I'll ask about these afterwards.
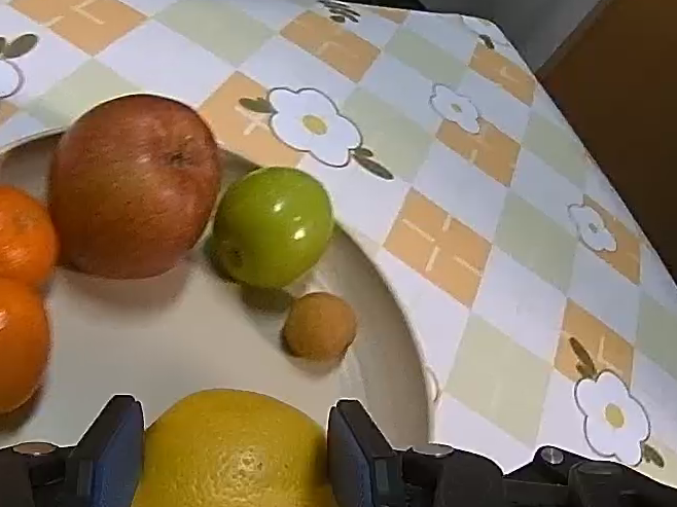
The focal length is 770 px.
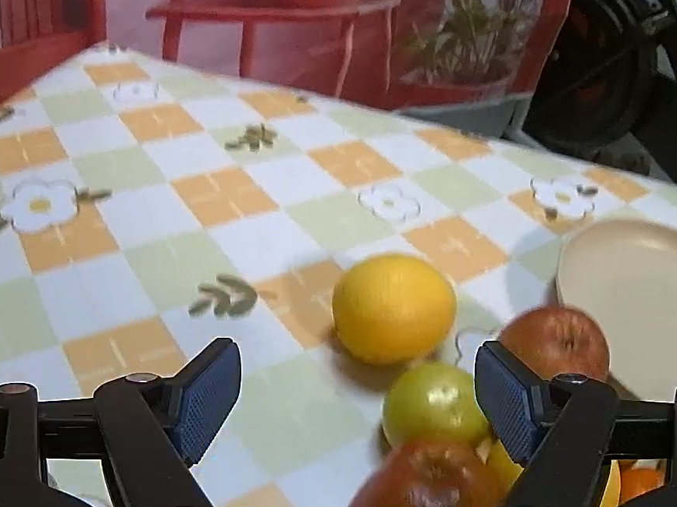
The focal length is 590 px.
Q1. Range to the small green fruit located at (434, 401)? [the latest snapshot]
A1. About 232 mm.

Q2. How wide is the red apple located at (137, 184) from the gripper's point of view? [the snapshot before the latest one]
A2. About 59 mm.

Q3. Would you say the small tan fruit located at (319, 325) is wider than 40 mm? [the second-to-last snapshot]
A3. No.

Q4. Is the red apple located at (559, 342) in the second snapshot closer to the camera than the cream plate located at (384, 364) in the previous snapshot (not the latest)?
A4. Yes.

